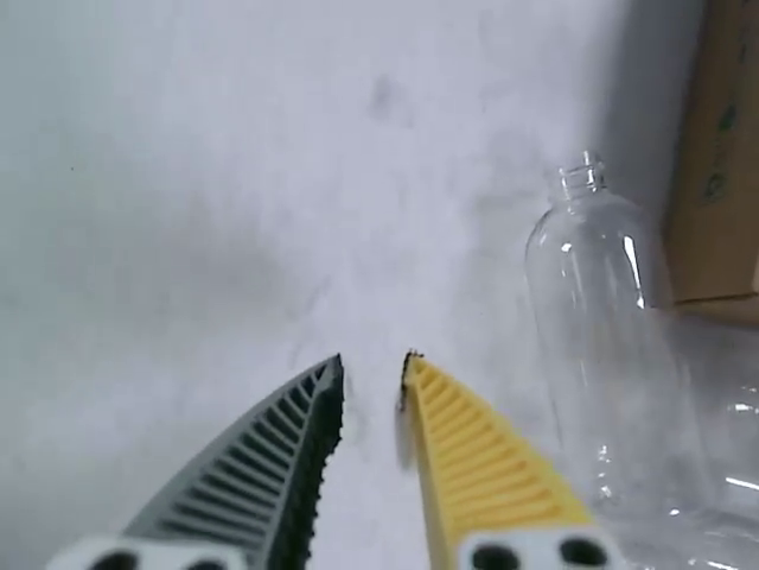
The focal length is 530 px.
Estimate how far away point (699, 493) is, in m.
0.19
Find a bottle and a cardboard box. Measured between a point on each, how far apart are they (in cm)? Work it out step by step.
Bottle: pixel (631, 460), depth: about 18.6 cm
Cardboard box: pixel (713, 225), depth: about 16.2 cm
Difference across the image: about 7.9 cm
Depth difference = 18.6 - 16.2 = 2.4 cm
Distance = sqrt(difference across the image^2 + depth difference^2) = sqrt(7.9^2 + 2.4^2) = 8.3 cm
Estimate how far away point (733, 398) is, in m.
0.19
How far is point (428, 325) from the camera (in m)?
0.19
